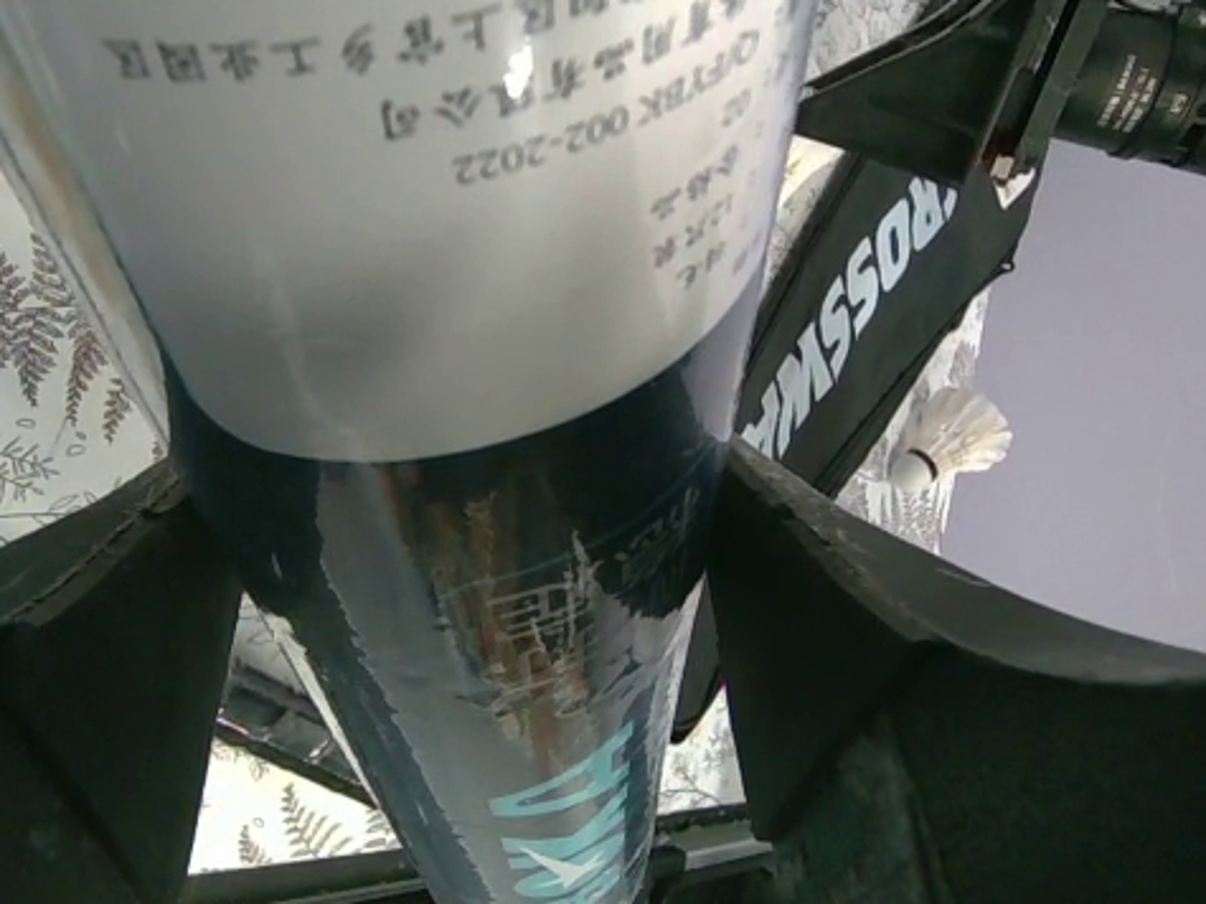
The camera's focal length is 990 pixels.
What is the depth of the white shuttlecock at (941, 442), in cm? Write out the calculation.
Physical span ≈ 5.8 cm
Endpoints: (913, 414), (970, 472)
Span in the image = √((970 − 913)² + (472 − 414)²) = 81 px
Depth = focal length × physical span / span in the image = 990 × 5.8 / 81 = 70.9 cm
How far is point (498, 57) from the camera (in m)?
0.063
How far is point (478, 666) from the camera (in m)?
0.115
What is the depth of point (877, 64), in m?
0.413
